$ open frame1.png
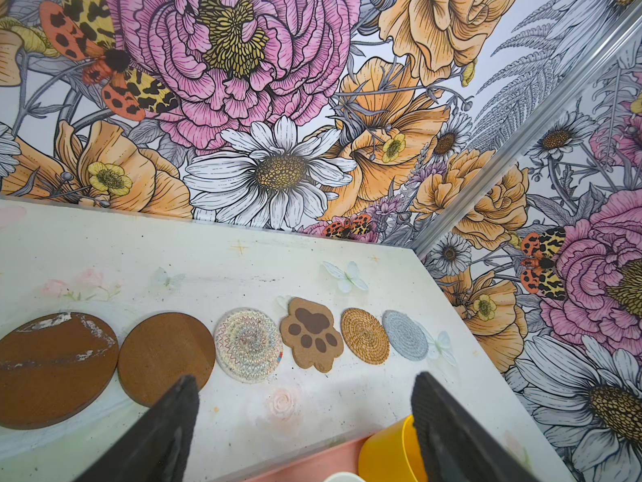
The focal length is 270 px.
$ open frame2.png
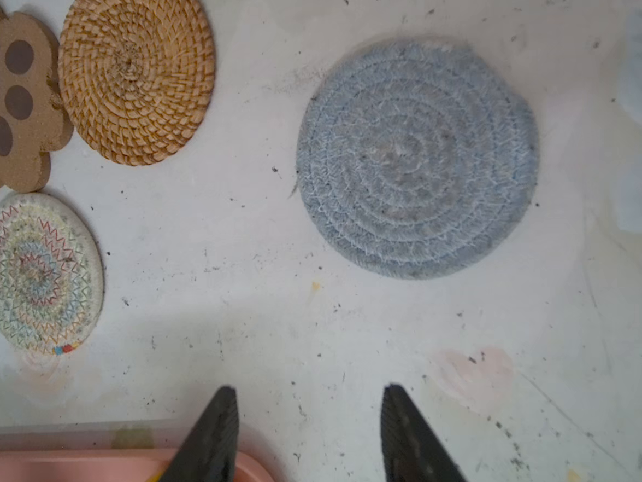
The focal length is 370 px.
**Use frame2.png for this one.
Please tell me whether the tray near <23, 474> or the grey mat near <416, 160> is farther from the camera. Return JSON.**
{"answer": "tray"}

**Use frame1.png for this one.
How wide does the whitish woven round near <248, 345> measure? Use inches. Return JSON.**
{"answer_in": 3.8}

